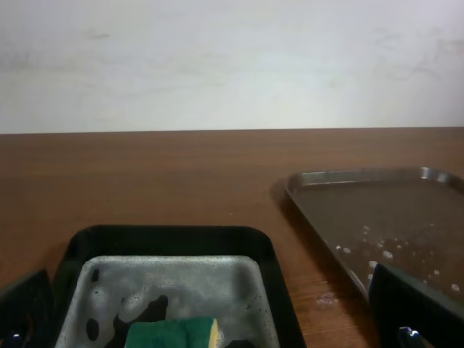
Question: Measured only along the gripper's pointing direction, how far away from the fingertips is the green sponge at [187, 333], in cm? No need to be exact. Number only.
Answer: 9

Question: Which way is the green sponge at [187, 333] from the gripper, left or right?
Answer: left

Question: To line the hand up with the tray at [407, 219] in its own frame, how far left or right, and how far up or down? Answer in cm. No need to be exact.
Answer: right by 26 / down by 17

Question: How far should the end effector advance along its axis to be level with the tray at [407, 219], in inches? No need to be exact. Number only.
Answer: 11

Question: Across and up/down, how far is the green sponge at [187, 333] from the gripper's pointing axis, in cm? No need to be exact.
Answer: left by 2 / down by 14

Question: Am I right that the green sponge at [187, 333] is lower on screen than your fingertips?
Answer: yes

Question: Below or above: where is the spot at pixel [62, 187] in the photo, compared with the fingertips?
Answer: above

